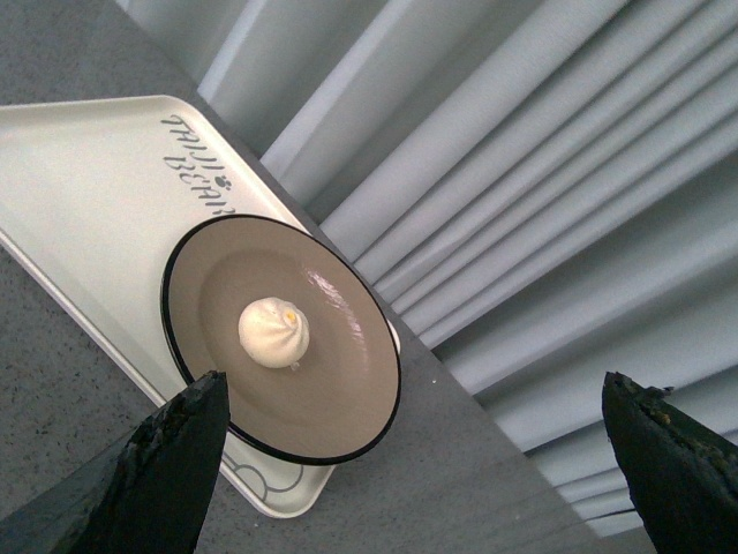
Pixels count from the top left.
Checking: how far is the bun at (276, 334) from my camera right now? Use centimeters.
32.7 cm
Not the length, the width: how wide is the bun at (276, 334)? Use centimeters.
5.1 cm
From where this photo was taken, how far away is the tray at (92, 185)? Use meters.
0.366 m
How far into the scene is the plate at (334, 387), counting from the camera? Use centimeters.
37.2 cm
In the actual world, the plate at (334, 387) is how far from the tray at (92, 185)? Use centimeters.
25.4 cm
